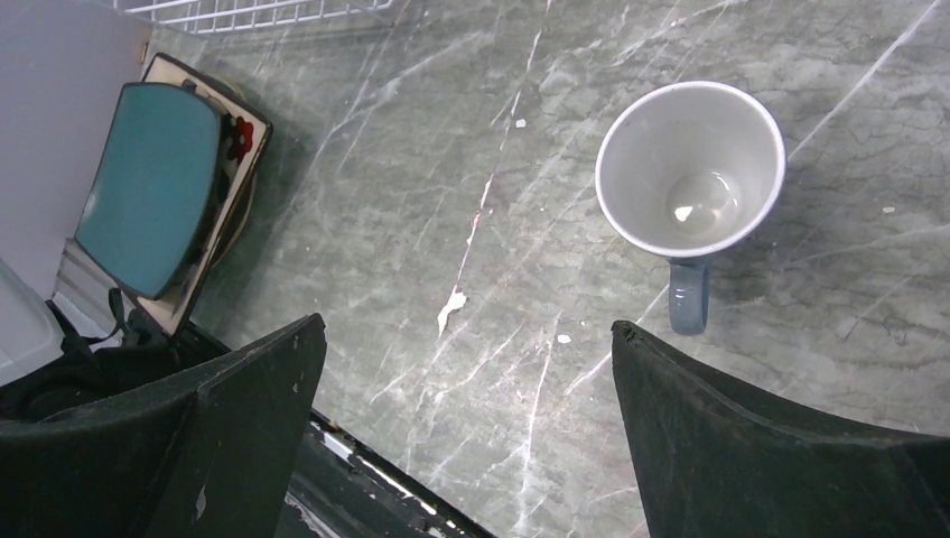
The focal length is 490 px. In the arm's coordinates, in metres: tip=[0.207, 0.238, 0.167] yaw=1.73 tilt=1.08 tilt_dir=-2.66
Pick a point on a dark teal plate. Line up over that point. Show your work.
Dark teal plate: at (151, 185)
Where the gripper would land: (610, 326)
Error right in the picture ≈ -0.396 m
Error up in the picture ≈ 0.126 m
Picture right, in the arm's axes = (cos(yaw), sin(yaw)) = (cos(1.73), sin(1.73)) = (-0.159, 0.987)
Picture up, in the arm's axes = (-sin(yaw), cos(yaw)) = (-0.987, -0.159)
Move = error right × picture right + error up × picture up = -0.396 × (-0.159, 0.987) + 0.126 × (-0.987, -0.159) = (-0.061, -0.411) m
Goal = tip + move = (0.207, 0.238) + (-0.061, -0.411) = (0.146, -0.173) m
Length of the move = √((-0.061)² + (-0.411)²) = 0.416 m
Lined up before moving (within 0.02 m)? 0.416 ≥ 0.02, so no
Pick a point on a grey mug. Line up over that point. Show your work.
Grey mug: at (688, 168)
Where the gripper would land: (610, 326)
Error right in the picture ≈ 0.048 m
Error up in the picture ≈ 0.082 m
Picture right, in the arm's axes = (cos(yaw), sin(yaw)) = (cos(1.73), sin(1.73)) = (-0.159, 0.987)
Picture up, in the arm's axes = (-sin(yaw), cos(yaw)) = (-0.987, -0.159)
Move = error right × picture right + error up × picture up = 0.048 × (-0.159, 0.987) + 0.082 × (-0.987, -0.159) = (-0.089, 0.034) m
Goal = tip + move = (0.207, 0.238) + (-0.089, 0.034) = (0.118, 0.272) m
Length of the move = √((-0.089)² + 0.034²) = 0.095 m
Lined up before moving (within 0.02 m)? 0.095 ≥ 0.02, so no
